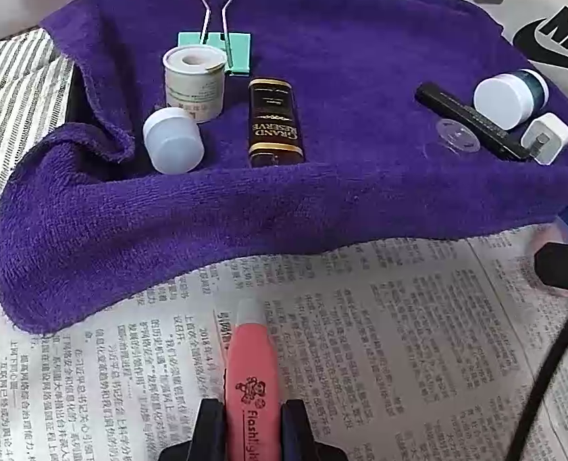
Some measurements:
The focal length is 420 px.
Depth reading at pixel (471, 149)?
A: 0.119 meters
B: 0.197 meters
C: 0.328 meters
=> B
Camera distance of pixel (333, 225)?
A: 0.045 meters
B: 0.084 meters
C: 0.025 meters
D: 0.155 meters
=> D
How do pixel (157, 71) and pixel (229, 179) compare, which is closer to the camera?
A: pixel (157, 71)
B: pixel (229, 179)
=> B
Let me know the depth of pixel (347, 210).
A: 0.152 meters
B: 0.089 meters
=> A
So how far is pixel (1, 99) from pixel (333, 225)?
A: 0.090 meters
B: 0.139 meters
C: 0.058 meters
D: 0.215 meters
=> D
